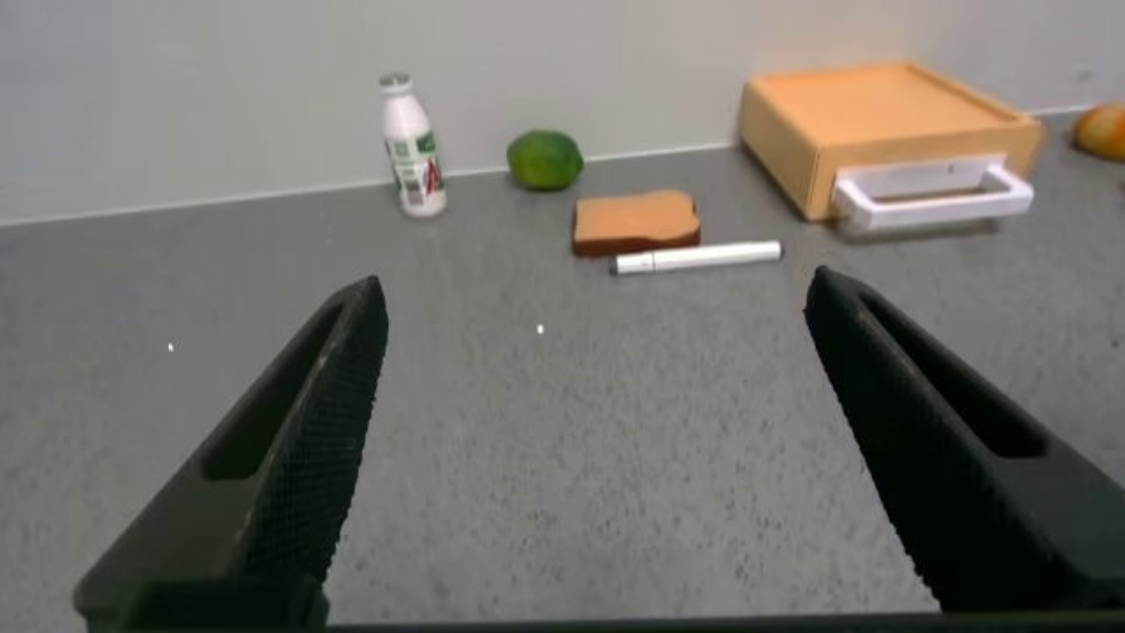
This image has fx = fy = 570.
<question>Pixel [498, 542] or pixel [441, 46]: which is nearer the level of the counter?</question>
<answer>Pixel [498, 542] is lower.</answer>
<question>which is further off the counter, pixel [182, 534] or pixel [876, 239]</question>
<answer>Pixel [182, 534] is higher.</answer>
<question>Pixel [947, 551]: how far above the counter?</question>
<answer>Its height is 20.8 cm.</answer>
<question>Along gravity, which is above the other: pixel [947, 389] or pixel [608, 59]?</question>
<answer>Pixel [947, 389] is higher.</answer>
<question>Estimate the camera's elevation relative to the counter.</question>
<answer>It's 28.6 cm up.</answer>
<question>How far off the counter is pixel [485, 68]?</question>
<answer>Its height is 11.8 cm.</answer>
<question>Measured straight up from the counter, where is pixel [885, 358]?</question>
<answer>Its height is 22.0 cm.</answer>
